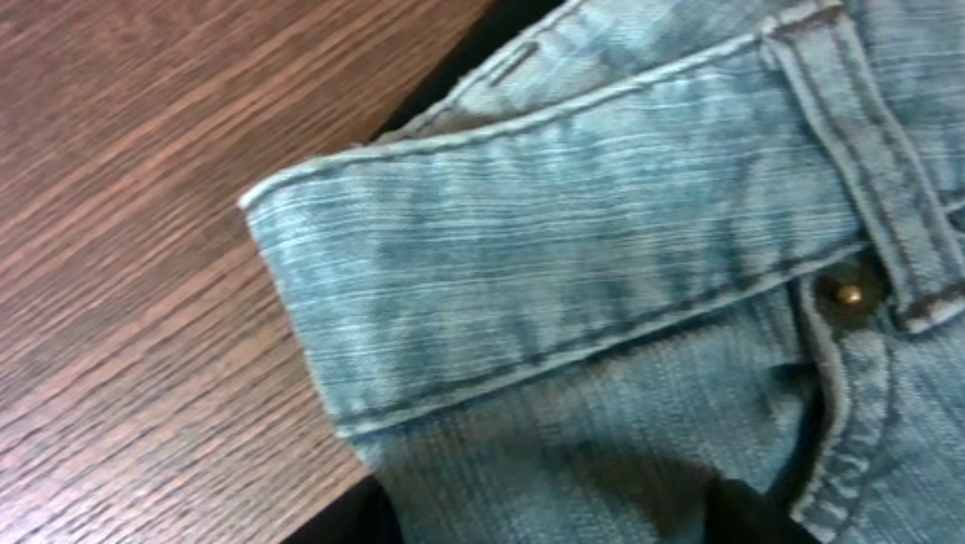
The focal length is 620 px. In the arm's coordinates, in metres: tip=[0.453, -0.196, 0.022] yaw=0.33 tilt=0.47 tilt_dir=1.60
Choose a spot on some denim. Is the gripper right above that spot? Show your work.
Denim: pixel (801, 110)
Going straight down, the gripper lands at: (553, 505)
Offset right in the picture ≈ 0.038 m
Offset up in the picture ≈ 0.061 m
Picture right, in the arm's axes = (cos(yaw), sin(yaw)) = (cos(0.33), sin(0.33)) = (0.946, 0.324)
Picture up, in the arm's axes = (-sin(yaw), cos(yaw)) = (-0.324, 0.946)
Move = offset right · picture right + offset up · picture up = 0.038 · (0.946, 0.324) + 0.061 · (-0.324, 0.946) = (0.016, 0.070) m
New position = tip + move = (0.453, -0.196) + (0.016, 0.070) = (0.469, -0.126) m
Distance to move = √(0.016² + 0.070²) = 0.072 m
Lined up (within 0.02 m)? 0.072 ≥ 0.02, so no
